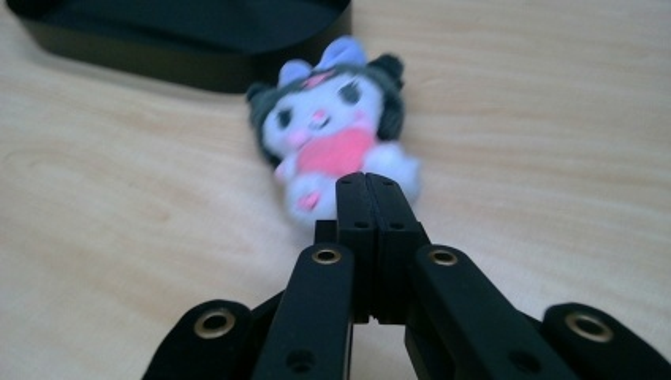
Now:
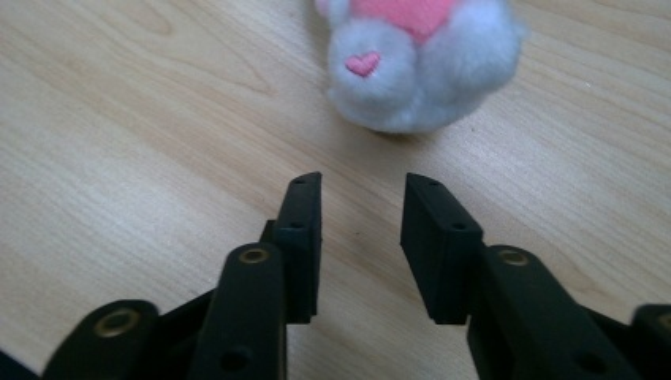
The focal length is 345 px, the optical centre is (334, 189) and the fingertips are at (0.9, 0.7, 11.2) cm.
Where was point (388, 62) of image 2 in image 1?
[324, 196]
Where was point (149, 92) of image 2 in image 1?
[144, 267]
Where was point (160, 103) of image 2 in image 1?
[152, 275]
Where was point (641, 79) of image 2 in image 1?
[539, 194]
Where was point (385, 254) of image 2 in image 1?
out of view
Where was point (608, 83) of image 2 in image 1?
[516, 200]
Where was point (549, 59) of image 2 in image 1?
[465, 192]
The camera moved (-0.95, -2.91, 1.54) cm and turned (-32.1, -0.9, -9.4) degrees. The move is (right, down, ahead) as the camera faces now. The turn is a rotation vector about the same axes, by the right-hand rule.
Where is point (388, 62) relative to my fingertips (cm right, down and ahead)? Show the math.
In image 1: (324, 196)
Lens distortion: small
Without the rotation = (324, 196) rotated by (32.1, 0.9, 9.4) degrees = (345, -18)
Parallax in y = -18 − 62 = -80 px
Pixels from centre = -18 − 189 = -207 px
Depth = (focal length × move down − pixels from centre × move ahead) / parallax = (345 × (-2.91) − (-207) × 1.54) / (-80) = (-1003.95 − (-318.78)) / (-80) = -685.17 / (-80) = 8.6 cm
Right of the camera = (x − centre x) × depth / focal length = (388 − 334) × 8.6 / 345 = 1.3 cm
Down from the camera = (y − centre y) × depth / focal length = (62 − 189) × 8.6 / 345 = -3.2 cm
Offset = (right, down, depth) − fingertips = (1.3, -3.2, 8.6) − (0.9, 0.7, 11.2) = (0.4, -3.9, -2.6) cm
If I closed now, would that point be between the fingertips? no
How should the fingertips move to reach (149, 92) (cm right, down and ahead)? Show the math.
In image 1: (144, 267)
Lens distortion: small
Without the rotation = (144, 267) rotated by (32.1, 0.9, 9.4) degrees = (146, 34)
Parallax in y = 34 − 92 = -58 px
Pixels from centre = 34 − 189 = -155 px
Depth = (focal length × move down − pixels from centre × move ahead) / parallax = (345 × (-2.91) − (-155) × 1.54) / (-58) = (-1003.95 − (-238.7)) / (-58) = -765.25 / (-58) = 13.2 cm
Right of the camera = (x − centre x) × depth / focal length = (149 − 334) × 13.2 / 345 = -7.1 cm
Down from the camera = (y − centre y) × depth / focal length = (92 − 189) × 13.2 / 345 = -3.7 cm
Offset = (right, down, depth) − fingertips = (-7.1, -3.7, 13.2) − (0.9, 0.7, 11.2) = (-8.0, -4.4, 2.0) cm
If I closed now, would that point be between the fingertips? no
